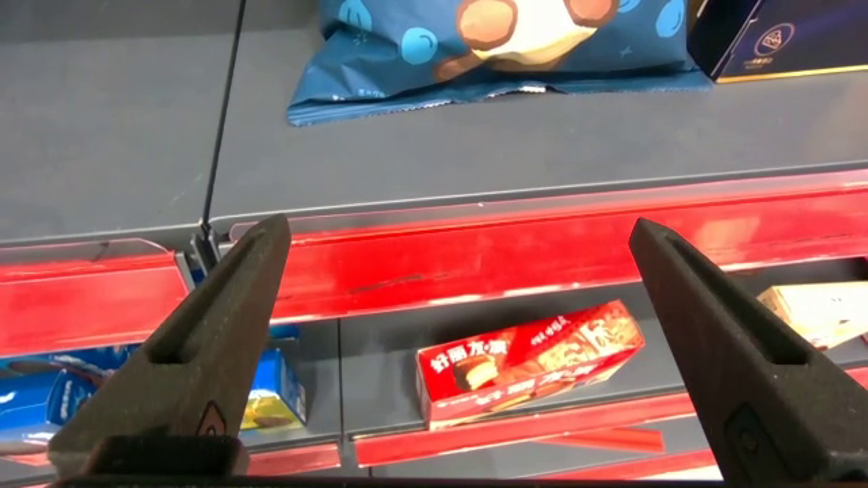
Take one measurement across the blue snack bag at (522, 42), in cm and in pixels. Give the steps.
Physical size ≈ 17.1 cm
Edge pixels: (310, 62), (685, 28)
Apparent size = √((685 - 310)² + (62 - 28)²) = 377 px
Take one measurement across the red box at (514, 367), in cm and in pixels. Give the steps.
Physical size ≈ 24.2 cm
Edge pixels: (419, 391), (640, 336)
Apparent size = √((640 - 419)² + (391 - 336)²) = 228 px
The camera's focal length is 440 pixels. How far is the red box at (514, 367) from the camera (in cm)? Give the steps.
Depth = focal length · physical size / apparent size = 440 · 24.2 / 228 = 46.7 cm
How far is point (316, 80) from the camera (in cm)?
20.0
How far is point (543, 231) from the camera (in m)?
0.185
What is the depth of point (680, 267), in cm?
9.8
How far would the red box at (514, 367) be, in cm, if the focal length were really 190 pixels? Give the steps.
Depth = focal length · physical size / apparent size = 190 · 24.2 / 228 = 20.2 cm
